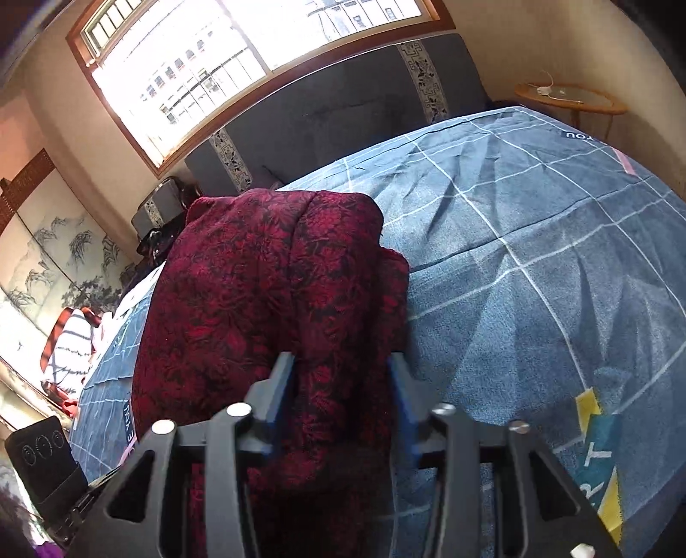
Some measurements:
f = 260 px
Q1. I want to know how far the spot at pixel (309,85) is from the camera. I need it in millimeters. No need to be exact. Number only.
A1. 897

Q2. What's the z-distance of the spot at pixel (235,134) from the camera, in millimeters? No need to be exact. Number only.
A2. 1087

Q3. Nearer to camera: the spot at pixel (463,303), or the spot at pixel (258,137)?
A3. spot at pixel (463,303)

Q4. what is distance of the spot at pixel (492,356) to the camera
I need it in millimeters. No need to be exact. Number only.
A4. 135

Q5. Is the spot at pixel (554,282) less than 80 mm away from where the picture was taken?
A5. No.

Q6. Depth of the spot at pixel (365,429) from the viewer, in millimeters? No need to be exact. Number only.
A6. 128

